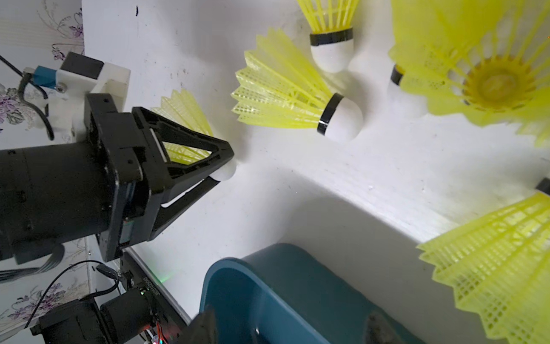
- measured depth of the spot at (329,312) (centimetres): 17.4
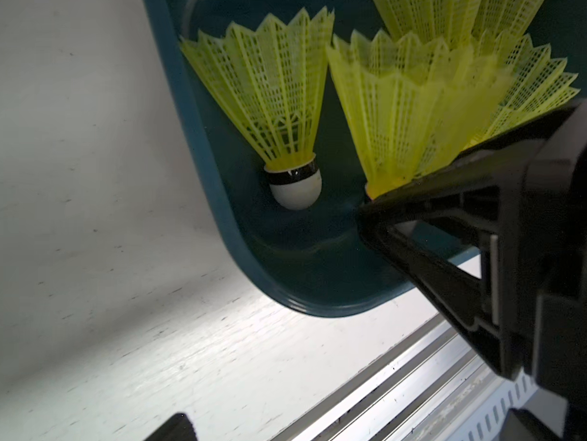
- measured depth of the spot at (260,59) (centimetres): 13.8
